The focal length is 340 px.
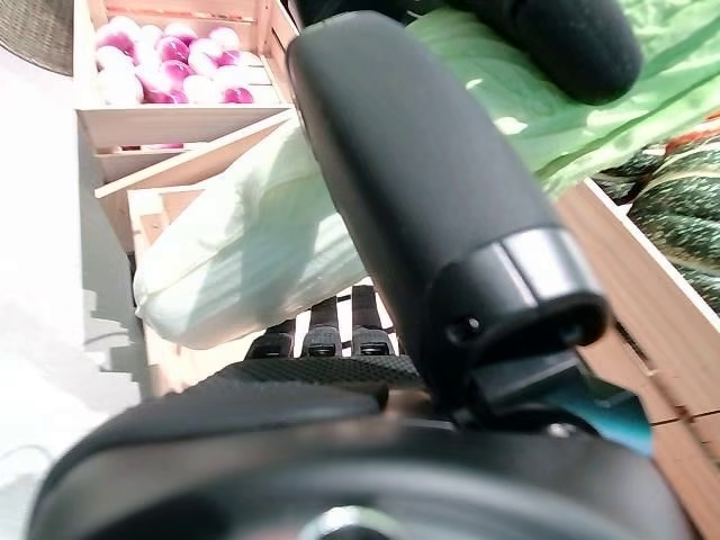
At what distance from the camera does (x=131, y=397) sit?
68.9cm

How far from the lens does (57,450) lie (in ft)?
1.887

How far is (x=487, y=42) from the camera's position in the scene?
0.109 metres

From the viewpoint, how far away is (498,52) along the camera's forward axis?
0.356 feet

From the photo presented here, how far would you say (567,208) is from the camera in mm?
347

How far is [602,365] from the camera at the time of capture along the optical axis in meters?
0.339

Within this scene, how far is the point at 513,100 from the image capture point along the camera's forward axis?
10.9 cm

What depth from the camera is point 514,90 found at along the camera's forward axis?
10.9 centimetres

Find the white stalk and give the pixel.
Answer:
[258, 270]
